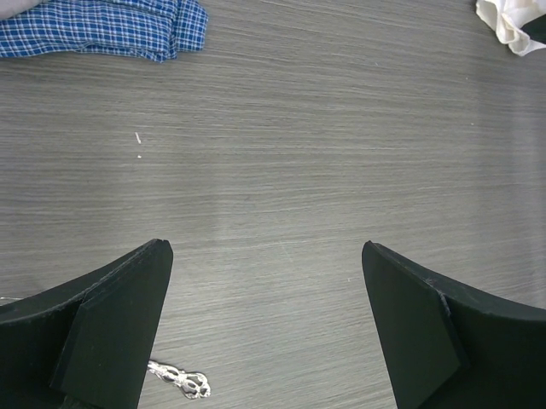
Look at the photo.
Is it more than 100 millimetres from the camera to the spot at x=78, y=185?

Yep

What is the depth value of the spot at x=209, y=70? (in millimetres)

Depth: 337 millimetres.

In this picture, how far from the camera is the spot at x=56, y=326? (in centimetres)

About 6.9 centimetres from the camera.

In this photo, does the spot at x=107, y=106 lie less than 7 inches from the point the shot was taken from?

Nope

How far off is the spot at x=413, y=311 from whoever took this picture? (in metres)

I'd estimate 0.098 metres.

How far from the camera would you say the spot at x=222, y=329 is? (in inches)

About 13.4 inches.

